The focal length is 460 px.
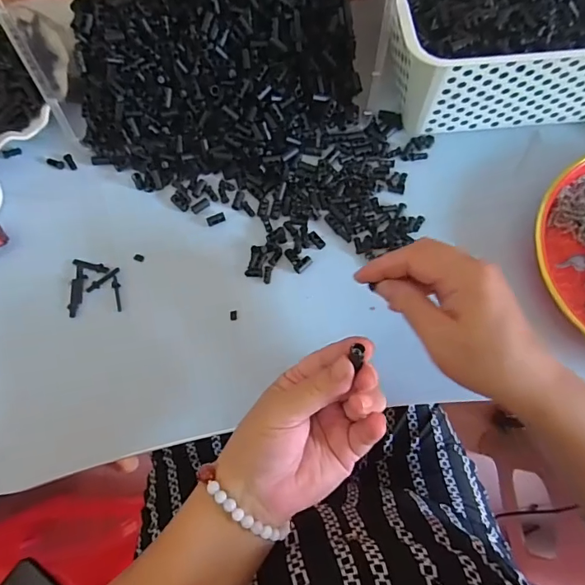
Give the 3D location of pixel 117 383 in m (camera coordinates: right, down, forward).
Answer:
(-0.155, 0.081, 0.409)

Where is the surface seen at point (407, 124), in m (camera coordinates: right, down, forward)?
(0.118, -0.172, 0.476)

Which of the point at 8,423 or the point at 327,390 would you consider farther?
the point at 8,423

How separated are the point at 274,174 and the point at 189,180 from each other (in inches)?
3.33

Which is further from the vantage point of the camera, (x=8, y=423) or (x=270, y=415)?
(x=8, y=423)

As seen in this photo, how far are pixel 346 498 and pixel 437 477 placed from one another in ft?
0.50

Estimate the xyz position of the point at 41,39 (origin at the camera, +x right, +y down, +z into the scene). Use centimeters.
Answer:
(-26.1, -26.3, 49.1)

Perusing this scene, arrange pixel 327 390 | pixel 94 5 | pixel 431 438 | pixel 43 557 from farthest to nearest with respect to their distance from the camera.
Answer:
pixel 43 557, pixel 431 438, pixel 94 5, pixel 327 390

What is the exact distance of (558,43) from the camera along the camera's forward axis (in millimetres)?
409

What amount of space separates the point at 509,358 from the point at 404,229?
200 mm

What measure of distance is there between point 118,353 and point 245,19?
13.06 inches

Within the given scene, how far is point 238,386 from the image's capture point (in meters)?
0.41

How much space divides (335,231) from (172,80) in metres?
0.22

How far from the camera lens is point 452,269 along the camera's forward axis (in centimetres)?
28.7

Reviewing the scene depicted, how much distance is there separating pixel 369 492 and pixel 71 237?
37.5cm

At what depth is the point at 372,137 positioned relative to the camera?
0.48 metres

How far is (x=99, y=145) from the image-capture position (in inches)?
18.13

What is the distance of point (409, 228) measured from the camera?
0.45 m

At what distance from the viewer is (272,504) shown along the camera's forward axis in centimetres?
28.5

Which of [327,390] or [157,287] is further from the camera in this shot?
[157,287]

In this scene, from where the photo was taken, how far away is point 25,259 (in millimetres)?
431

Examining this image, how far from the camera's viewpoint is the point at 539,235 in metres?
0.42

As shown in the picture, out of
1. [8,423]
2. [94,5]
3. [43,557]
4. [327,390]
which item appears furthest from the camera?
[43,557]
